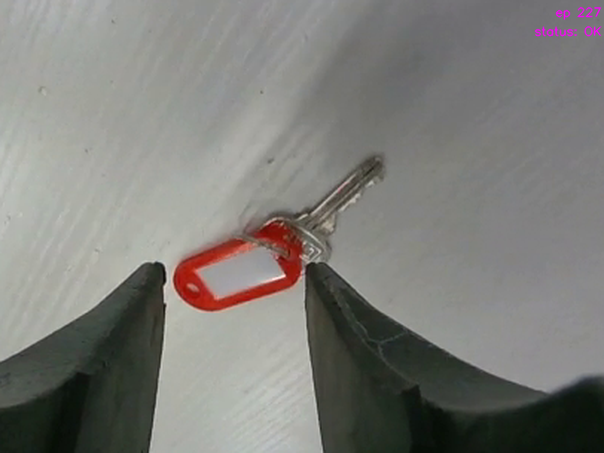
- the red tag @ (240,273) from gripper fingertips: 4.9 centimeters
